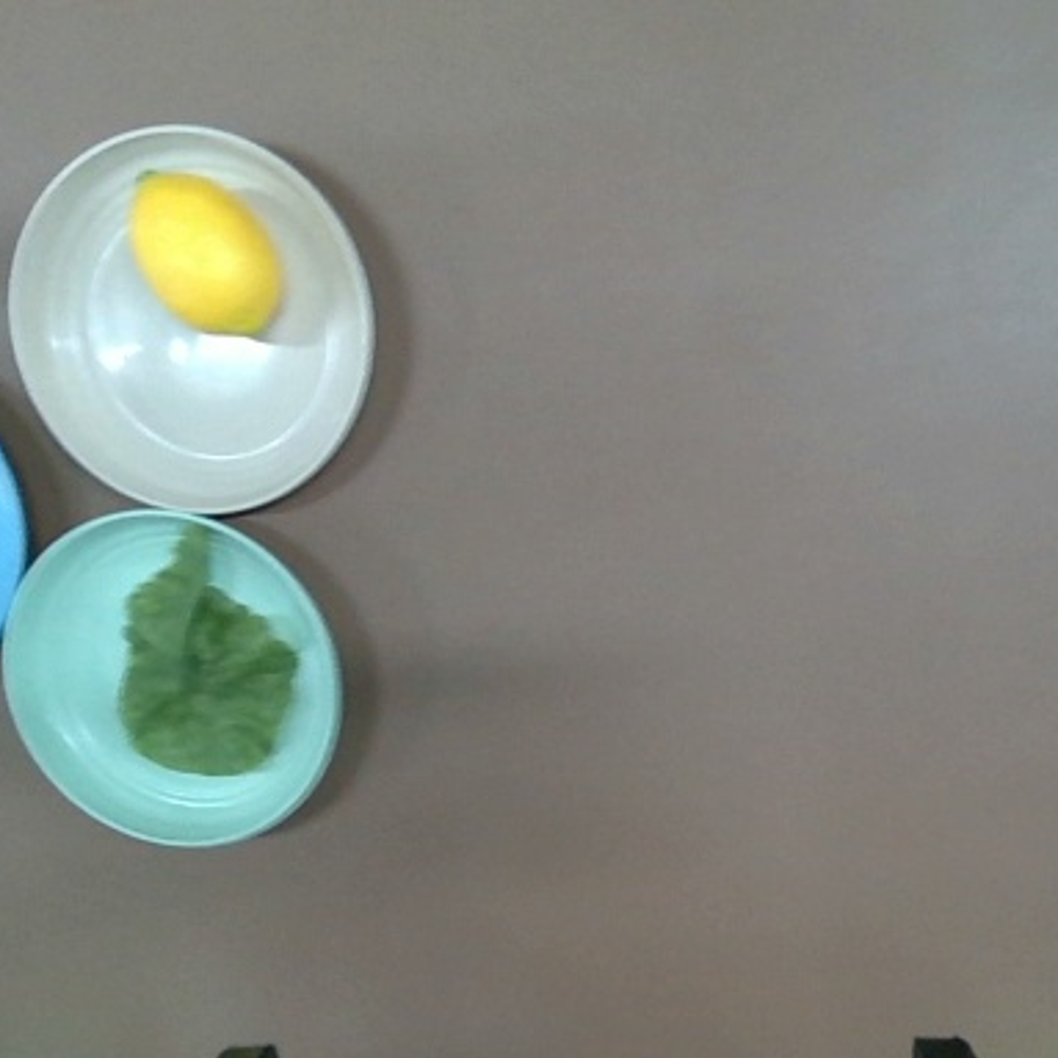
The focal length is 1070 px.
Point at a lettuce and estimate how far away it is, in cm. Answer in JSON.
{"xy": [205, 678], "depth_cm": 60.7}
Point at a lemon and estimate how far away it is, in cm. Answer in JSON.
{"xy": [205, 255], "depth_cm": 51.6}
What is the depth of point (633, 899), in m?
0.639
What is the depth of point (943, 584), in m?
0.585
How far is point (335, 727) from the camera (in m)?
0.596
